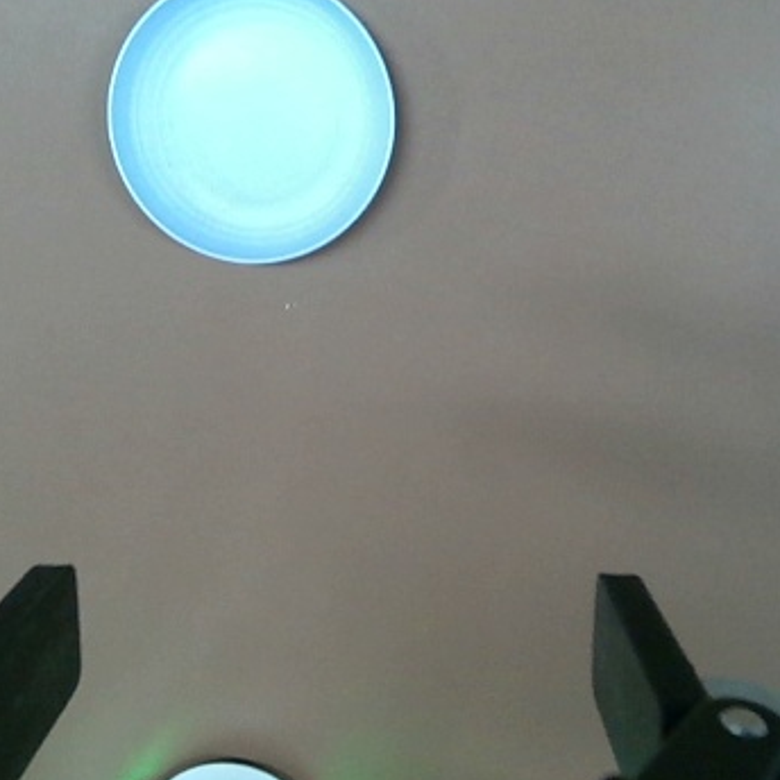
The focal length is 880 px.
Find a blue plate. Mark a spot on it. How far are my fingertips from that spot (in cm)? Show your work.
Where the fingertips would meet: at (337, 625), depth ≈ 16.4 cm
Blue plate: at (252, 107), depth ≈ 61.4 cm
Forward = object depth − fingertip depth = 61.4 − 16.4 = 45.0 cm
Right of the fingertips ≈ -8.7 cm
Down from the fingertips ≈ -19.2 cm
Straight-line distance = √(forward² + right² + down²) = √(45.0² + (-8.7)² + (-19.2)²) = 49.7 cm
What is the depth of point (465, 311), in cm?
64.1
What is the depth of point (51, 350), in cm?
65.9
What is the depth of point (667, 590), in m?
0.674
